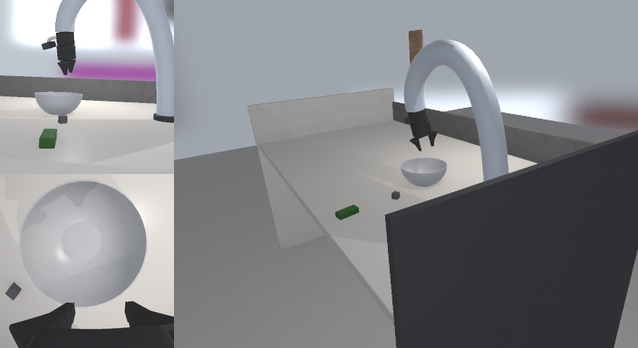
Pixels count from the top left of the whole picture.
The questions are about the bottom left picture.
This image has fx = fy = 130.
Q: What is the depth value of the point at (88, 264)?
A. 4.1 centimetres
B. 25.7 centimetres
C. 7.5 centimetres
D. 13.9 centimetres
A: B
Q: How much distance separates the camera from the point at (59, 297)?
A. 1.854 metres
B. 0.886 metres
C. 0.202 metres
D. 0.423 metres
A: C
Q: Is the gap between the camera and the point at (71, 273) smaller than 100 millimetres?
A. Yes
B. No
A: B
